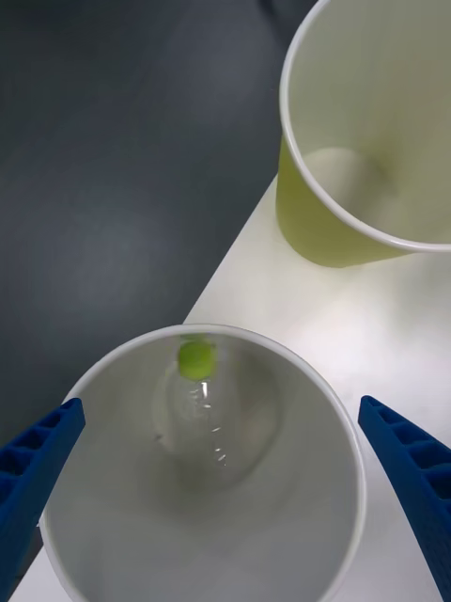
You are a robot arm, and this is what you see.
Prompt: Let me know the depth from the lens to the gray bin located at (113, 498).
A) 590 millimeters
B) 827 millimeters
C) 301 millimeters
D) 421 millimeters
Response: C) 301 millimeters

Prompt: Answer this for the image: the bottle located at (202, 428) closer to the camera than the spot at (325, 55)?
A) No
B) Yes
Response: A) No

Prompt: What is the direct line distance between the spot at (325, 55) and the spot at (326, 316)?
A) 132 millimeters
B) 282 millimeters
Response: B) 282 millimeters

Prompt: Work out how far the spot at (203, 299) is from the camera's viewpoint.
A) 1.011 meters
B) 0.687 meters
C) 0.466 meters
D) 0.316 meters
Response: C) 0.466 meters

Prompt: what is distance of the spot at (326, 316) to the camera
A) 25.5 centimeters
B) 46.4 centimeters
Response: B) 46.4 centimeters

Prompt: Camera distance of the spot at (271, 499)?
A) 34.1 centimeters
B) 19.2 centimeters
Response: A) 34.1 centimeters

